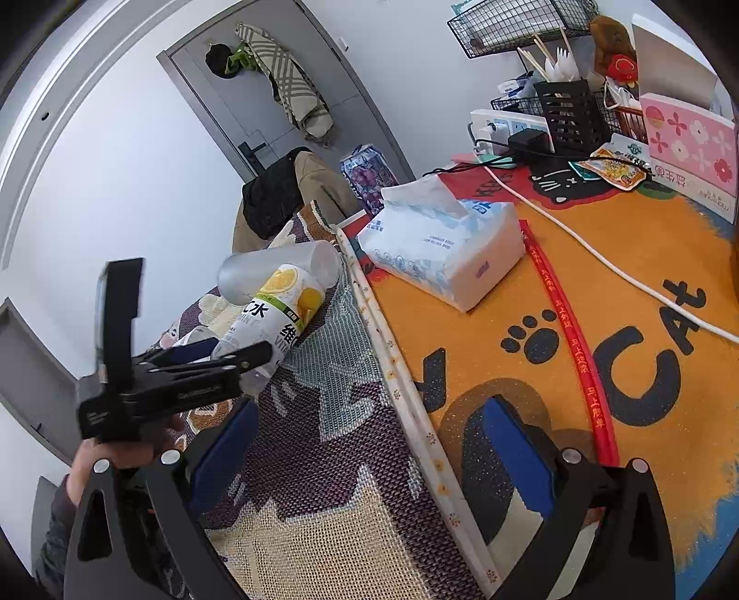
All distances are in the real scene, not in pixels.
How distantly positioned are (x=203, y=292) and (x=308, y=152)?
4.467 ft

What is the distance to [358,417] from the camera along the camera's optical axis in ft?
0.596

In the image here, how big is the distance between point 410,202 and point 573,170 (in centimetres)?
26.1

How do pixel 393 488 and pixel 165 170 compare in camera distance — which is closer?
pixel 393 488

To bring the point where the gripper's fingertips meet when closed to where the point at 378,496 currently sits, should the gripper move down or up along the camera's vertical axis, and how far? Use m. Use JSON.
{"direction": "down", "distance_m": 0.062}

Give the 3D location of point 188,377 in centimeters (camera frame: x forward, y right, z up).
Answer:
(14.8, -11.2, -3.8)

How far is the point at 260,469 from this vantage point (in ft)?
0.627

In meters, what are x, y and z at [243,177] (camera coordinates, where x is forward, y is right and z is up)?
(1.401, -0.736, 0.814)

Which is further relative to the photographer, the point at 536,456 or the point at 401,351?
the point at 401,351

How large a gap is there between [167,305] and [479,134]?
81.63 inches

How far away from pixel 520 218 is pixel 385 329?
0.614 ft

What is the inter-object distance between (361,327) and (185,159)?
1.726 meters

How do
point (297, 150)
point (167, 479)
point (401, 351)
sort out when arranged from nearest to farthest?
point (167, 479), point (401, 351), point (297, 150)

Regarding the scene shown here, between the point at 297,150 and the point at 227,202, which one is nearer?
the point at 297,150

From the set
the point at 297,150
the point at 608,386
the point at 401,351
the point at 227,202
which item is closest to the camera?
the point at 608,386

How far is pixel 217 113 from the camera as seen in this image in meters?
1.132

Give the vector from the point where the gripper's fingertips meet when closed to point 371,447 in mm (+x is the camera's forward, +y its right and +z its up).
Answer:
(29, 0, -43)

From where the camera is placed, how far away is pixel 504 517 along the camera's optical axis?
103 millimetres

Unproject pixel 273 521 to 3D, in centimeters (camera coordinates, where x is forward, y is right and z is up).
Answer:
(15.1, -6.6, -14.2)

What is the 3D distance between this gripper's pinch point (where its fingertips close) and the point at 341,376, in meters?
0.095

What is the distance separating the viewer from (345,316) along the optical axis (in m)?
0.273

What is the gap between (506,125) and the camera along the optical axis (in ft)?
1.193

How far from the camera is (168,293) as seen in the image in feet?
5.281

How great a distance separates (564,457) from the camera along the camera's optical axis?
0.063m

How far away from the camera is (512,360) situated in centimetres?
16.5

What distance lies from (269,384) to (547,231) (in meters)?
0.310

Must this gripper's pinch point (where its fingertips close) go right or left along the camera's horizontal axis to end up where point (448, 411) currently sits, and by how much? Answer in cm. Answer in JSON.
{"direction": "right", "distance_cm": 4.8}
